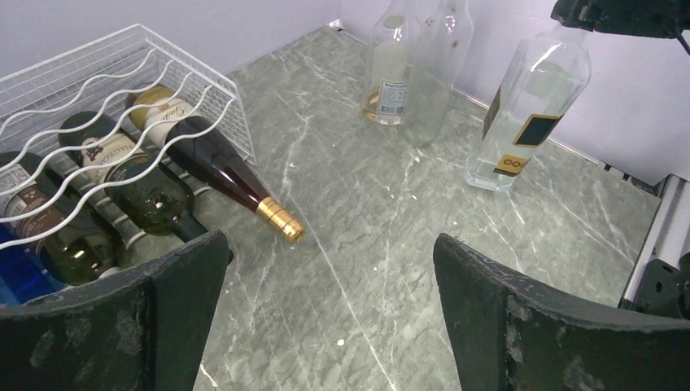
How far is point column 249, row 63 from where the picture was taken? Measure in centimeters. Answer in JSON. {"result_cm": 68.4}
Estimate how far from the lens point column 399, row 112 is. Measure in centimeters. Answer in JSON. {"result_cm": 57.5}
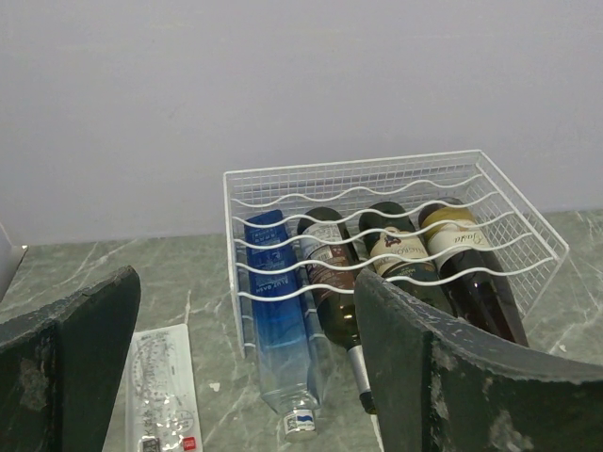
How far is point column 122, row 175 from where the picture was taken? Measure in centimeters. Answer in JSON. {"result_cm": 59.1}
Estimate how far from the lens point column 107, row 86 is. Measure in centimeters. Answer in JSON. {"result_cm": 50.5}
